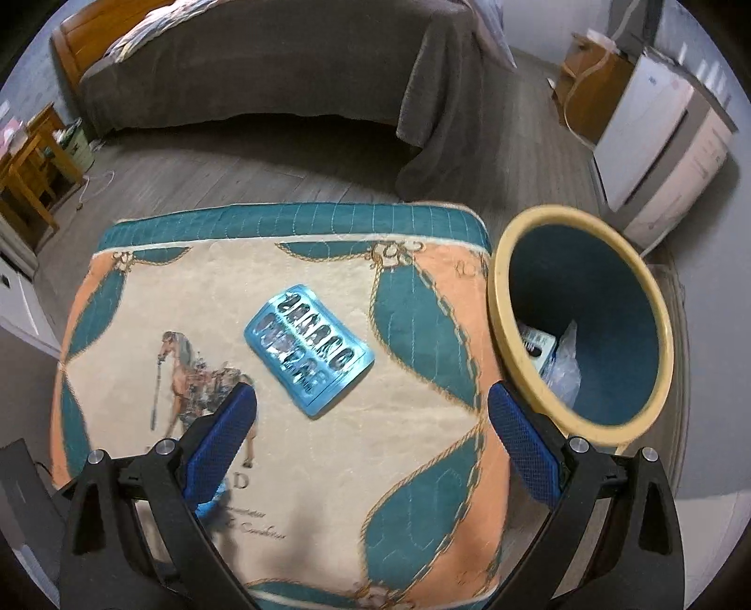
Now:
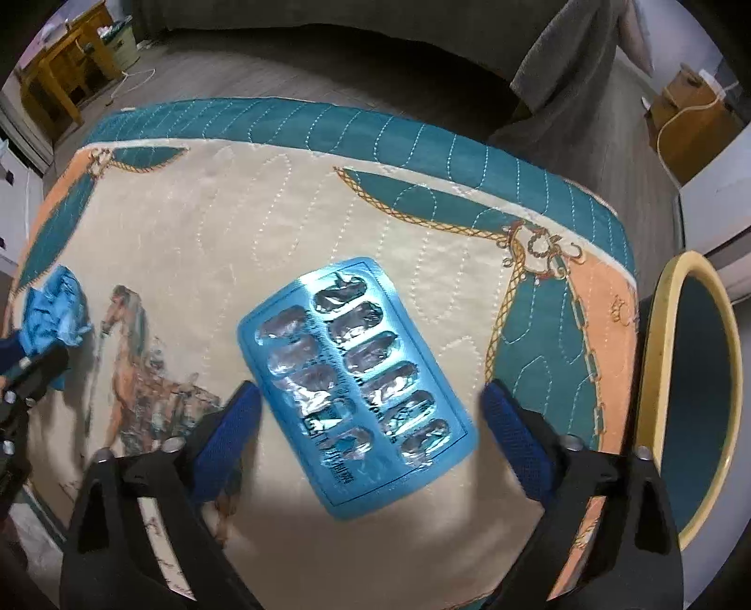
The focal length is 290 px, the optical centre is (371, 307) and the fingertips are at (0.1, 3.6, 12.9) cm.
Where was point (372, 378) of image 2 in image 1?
[310, 335]
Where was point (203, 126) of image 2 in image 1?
[196, 232]
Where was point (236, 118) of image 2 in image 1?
[215, 224]
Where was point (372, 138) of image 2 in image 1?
[291, 221]
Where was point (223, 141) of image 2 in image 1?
[212, 239]
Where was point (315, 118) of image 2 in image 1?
[260, 216]
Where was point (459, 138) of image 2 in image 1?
[337, 206]
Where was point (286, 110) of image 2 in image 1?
[243, 214]
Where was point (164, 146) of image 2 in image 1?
[173, 247]
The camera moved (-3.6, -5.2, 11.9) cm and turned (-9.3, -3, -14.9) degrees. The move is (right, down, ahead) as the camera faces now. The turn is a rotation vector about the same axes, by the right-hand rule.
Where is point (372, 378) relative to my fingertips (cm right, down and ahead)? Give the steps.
Same point in image 1: (310, 335)
Lens distortion: small
With the camera's turn undone = (310, 335) rotated by (9.3, 3, 14.9) degrees = (326, 274)
Shift in y = 274 − 378 = -104 px
Pixels from centre = 274 − 307 = -33 px
Depth = (focal length × move down − pixels from centre × move ahead) / shift = (290 × (-5.2) − (-33) × 11.9) / (-104) = (-1508 − (-392.7)) / (-104) = -1115.3 / (-104) = 10.7 cm
Right of the camera = (x − centre x) × depth / focal length = (372 − 371) × 10.7 / 290 = 0.0 cm
Down from the camera = (y − centre y) × depth / focal length = (378 − 307) × 10.7 / 290 = 2.6 cm
Offset = (right, down, depth) − fingertips = (0.0, 2.6, 10.7) − (0.1, 3.6, 12.9) = (-0.1, -1.0, -2.2) cm
Between the fingers? maybe
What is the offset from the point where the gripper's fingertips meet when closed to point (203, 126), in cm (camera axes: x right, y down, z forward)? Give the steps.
Same point in image 1: (196, 232)
Lens distortion: too large to triangulate
Estimated depth ≈ 13.7 cm
Right of the camera ≈ -10.9 cm
Down from the camera ≈ -11.7 cm
Offset = (right, down, depth) − fingertips = (-10.9, -11.7, 13.7) − (0.1, 3.6, 12.9) = (-11.0, -15.3, 0.8) cm
Between the fingers? no
